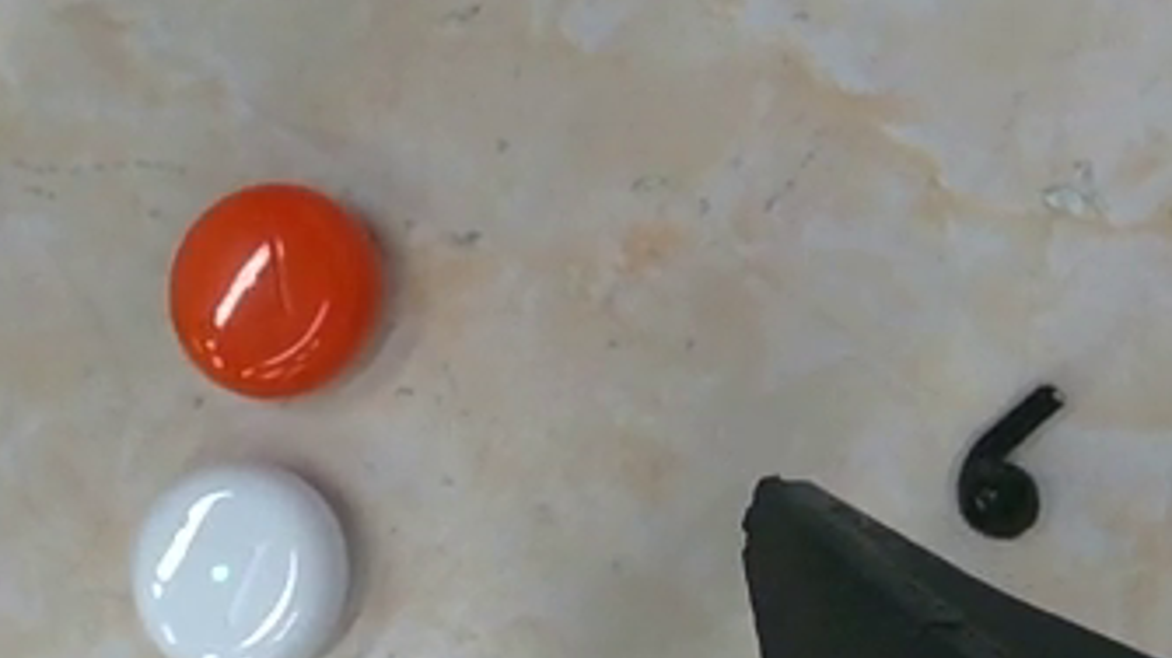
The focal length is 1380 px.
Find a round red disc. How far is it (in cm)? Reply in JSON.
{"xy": [274, 288], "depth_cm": 30.2}
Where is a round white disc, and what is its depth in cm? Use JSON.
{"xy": [239, 568], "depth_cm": 29.6}
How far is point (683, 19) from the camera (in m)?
0.309
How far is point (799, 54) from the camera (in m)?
0.301
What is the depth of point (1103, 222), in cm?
27.9
